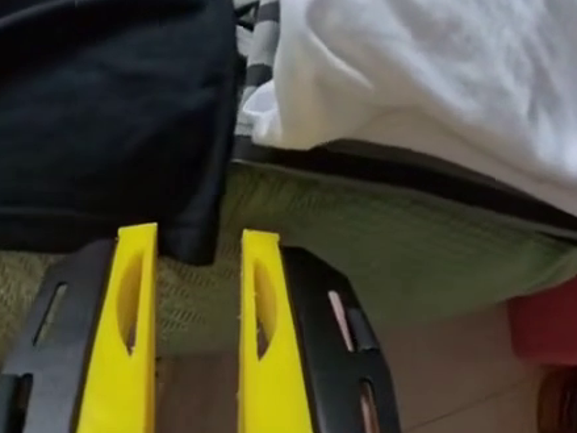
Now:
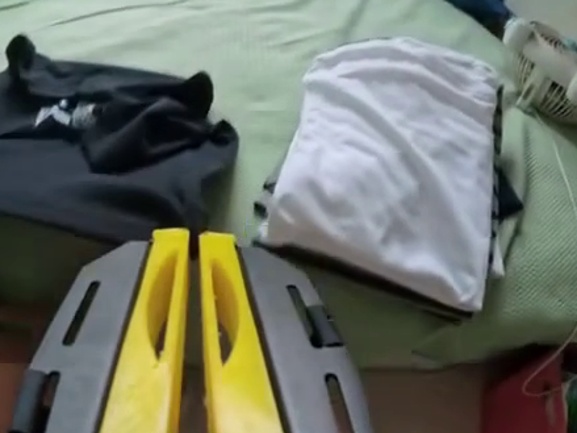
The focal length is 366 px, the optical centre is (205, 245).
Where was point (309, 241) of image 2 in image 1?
[384, 120]
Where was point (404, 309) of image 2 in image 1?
[523, 233]
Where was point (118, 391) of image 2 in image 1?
moved
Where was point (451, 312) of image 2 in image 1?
out of view
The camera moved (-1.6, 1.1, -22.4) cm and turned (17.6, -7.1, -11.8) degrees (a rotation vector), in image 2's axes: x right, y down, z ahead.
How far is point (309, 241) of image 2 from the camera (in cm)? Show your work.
Same point in image 1: (384, 120)
Lens distortion: too large to triangulate
Estimated depth ≈ 33.9 cm
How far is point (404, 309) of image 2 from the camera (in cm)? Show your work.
Same point in image 1: (523, 233)
Lens distortion: too large to triangulate
Estimated depth ≈ 35.5 cm
